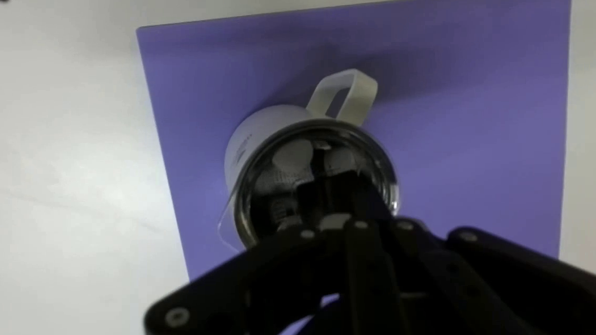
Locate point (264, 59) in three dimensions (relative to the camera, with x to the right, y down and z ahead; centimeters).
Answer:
(-2.3, -7.4, 26.6)

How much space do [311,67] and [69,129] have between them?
0.549 ft

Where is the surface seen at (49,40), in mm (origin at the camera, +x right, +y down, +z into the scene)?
(-153, -79, 235)

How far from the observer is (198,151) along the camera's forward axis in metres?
0.27

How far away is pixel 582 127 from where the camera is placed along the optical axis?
1.101ft

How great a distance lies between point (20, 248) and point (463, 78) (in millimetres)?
343

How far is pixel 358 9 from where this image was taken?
0.27 m

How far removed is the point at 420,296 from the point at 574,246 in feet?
1.16

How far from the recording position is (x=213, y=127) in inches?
10.57

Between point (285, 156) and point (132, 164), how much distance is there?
0.13 metres

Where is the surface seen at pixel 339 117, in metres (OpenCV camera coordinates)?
(0.022, -0.027, 0.206)

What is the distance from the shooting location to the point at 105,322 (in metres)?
0.29

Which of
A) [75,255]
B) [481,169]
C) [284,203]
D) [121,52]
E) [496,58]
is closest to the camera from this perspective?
[284,203]

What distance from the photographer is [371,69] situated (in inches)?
11.18

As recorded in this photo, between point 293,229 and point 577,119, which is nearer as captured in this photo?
point 293,229

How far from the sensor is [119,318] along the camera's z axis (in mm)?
289

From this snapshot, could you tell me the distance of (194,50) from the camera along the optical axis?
0.25 meters

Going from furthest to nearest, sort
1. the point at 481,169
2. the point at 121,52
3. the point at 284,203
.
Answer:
the point at 481,169 > the point at 121,52 > the point at 284,203

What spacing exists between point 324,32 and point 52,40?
0.17 meters

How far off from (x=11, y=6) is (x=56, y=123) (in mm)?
72

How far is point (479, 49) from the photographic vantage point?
0.30m

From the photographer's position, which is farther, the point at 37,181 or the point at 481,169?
the point at 481,169

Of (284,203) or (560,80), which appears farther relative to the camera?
(560,80)
